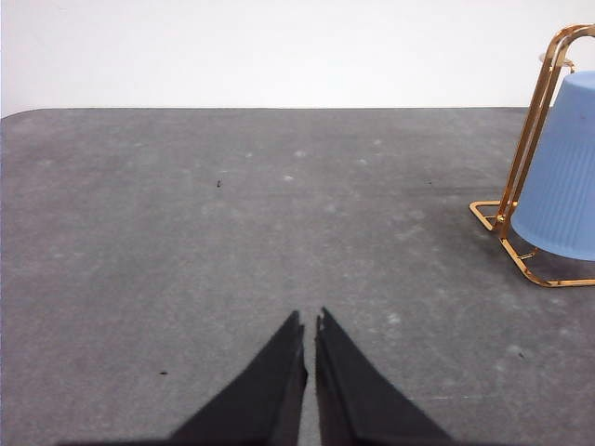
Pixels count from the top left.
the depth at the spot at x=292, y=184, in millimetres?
Estimated at 475 mm.
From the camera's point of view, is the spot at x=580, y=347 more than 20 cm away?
Yes
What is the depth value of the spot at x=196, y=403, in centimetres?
Estimated at 23.6 cm.
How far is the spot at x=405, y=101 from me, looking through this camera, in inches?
It's about 28.7 in away.
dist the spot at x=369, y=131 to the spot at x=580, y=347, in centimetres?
About 42.3 cm, straight-line.
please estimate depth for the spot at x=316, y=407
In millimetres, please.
Looks like 237 mm.
